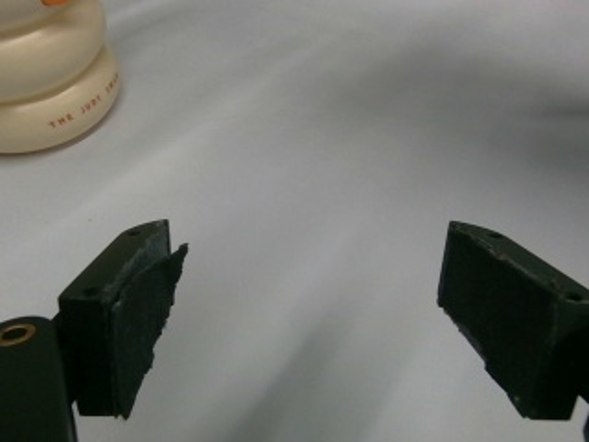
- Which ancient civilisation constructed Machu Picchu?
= The Inca civilisation
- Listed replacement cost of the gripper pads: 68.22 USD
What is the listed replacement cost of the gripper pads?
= The listed replacement cost of the gripper pads is 68.22 USD.
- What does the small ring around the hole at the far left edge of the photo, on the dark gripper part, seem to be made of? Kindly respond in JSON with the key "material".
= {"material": "metal"}
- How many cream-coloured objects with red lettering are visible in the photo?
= There is one cream-coloured object with red lettering.
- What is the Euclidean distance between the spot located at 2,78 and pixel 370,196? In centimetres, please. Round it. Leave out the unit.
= 19
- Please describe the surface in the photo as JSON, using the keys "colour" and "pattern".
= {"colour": "pale grey", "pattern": "plain"}
